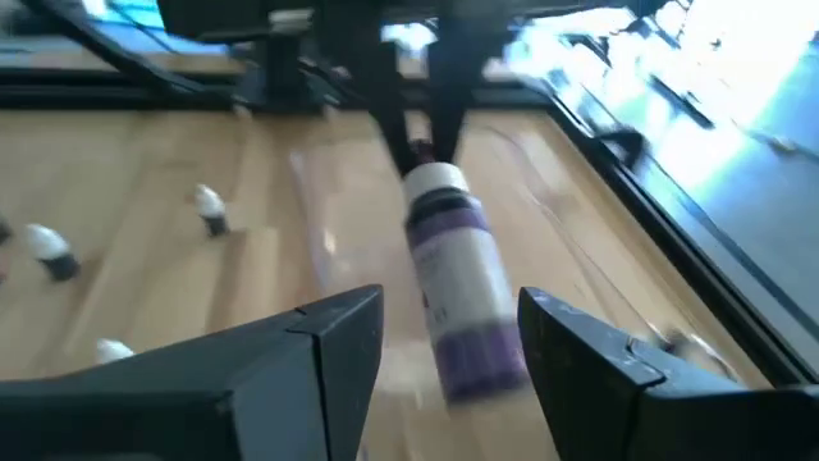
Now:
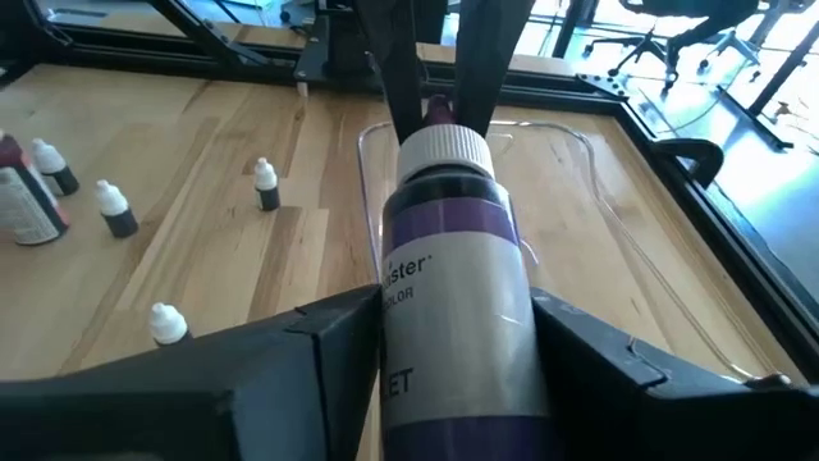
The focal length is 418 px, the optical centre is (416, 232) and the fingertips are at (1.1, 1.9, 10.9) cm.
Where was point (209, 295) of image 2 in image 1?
[159, 325]
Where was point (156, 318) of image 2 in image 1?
[102, 355]
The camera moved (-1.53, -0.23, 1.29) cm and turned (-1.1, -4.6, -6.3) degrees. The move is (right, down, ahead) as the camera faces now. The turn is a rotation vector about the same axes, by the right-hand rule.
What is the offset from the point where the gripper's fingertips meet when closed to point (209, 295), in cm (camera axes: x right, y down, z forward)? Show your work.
In image 1: (159, 325)
Lens distortion: small, but the parallax is too slight for a reliable depth
Estimated depth ≈ 29.6 cm
Right of the camera = (x − centre x) × depth ÷ focal length = (209 − 416) × 29.6 ÷ 418 = -14.7 cm
Down from the camera = (y − centre y) × depth ÷ focal length = (295 − 232) × 29.6 ÷ 418 = 4.5 cm
From the fingertips = (right, down, depth) − fingertips = (-14.7, 4.5, 29.6) − (1.1, 1.9, 10.9) = (-15.8, 2.6, 18.7) cm
Between the fingers? no
